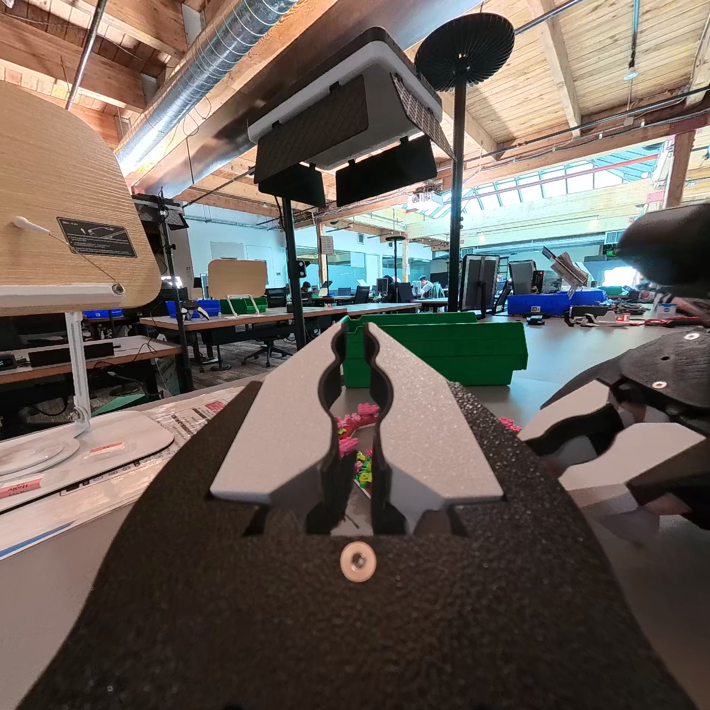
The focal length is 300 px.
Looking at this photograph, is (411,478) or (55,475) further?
(55,475)

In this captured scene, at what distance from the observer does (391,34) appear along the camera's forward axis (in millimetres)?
1886

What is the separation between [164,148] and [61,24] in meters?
1.24

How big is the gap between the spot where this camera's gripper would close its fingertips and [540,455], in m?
0.16

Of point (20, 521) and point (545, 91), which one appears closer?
point (20, 521)

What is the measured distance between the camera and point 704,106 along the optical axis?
391.6cm

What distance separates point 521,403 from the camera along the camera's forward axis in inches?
15.89

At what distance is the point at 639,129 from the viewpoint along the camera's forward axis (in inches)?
170.87

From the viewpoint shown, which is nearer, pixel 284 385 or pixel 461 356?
pixel 284 385

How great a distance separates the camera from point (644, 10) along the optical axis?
288.5 cm

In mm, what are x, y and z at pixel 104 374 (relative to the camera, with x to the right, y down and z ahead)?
(-1088, 84, 1293)

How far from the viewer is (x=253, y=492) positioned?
64mm

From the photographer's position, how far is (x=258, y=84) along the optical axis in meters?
2.83

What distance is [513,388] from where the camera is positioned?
0.46 metres

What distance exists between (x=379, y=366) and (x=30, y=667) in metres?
0.20

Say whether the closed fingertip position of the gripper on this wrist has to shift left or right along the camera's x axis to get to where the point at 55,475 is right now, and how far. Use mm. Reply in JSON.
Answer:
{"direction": "left", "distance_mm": 265}

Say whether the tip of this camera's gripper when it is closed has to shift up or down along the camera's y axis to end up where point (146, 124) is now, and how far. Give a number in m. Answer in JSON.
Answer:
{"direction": "up", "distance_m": 2.449}

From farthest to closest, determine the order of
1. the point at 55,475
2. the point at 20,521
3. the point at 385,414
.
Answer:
the point at 55,475, the point at 20,521, the point at 385,414

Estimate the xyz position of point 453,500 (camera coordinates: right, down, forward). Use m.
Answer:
(0.021, 0.031, 0.063)

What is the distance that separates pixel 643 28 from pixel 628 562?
17.612 ft

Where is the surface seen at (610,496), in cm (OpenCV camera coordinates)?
(12.6, 7.0, 14.7)

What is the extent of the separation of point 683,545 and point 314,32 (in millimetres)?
3363

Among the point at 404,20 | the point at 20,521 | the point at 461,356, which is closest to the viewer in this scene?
the point at 20,521

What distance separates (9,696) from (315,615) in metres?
0.19

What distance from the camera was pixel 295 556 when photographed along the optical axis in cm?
5.0

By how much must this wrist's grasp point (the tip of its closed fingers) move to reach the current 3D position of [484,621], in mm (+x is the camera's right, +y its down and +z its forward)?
(19, 54, -109)

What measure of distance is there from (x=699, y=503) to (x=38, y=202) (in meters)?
0.57
